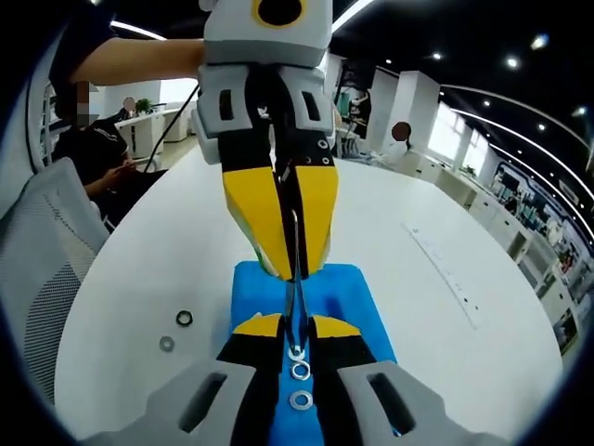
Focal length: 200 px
[request] Which one is more in the foreground, the surface at (288, 158) or the surface at (368, 330)? Tell me briefly.
[reply] The surface at (288, 158), by the look of it.
[request] Which one is more in the foreground, the surface at (432, 107) or the surface at (445, 232)? Tell me briefly.
[reply] The surface at (445, 232), by the look of it.
[request] Which one is more in the foreground, the surface at (179, 144) or the surface at (448, 253)? Tell me briefly.
[reply] The surface at (448, 253), by the look of it.
[request] From the surface at (161, 332), how far is the surface at (288, 158)? No need to be exact. Tell me briefly.
[reply] Roughly 0.19 m in a straight line.
[request] How much distance separates the camera from the surface at (161, 332)? No need to be exact. Answer in a sentence.
[reply] It's 0.14 m away.
